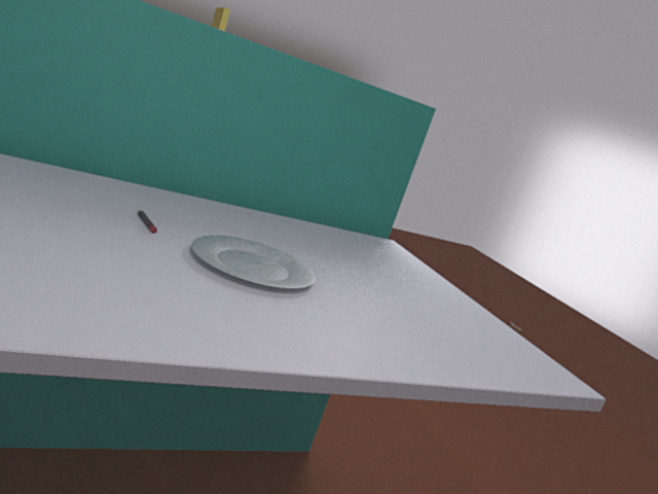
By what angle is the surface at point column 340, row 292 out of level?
about 0 degrees
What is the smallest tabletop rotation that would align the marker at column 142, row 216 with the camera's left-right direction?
about 57 degrees
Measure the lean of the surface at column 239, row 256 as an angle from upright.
about 90 degrees
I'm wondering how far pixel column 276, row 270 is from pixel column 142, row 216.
about 0.30 m
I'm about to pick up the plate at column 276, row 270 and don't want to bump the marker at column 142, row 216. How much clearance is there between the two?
about 0.08 m
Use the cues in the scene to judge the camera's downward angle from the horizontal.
about 14 degrees
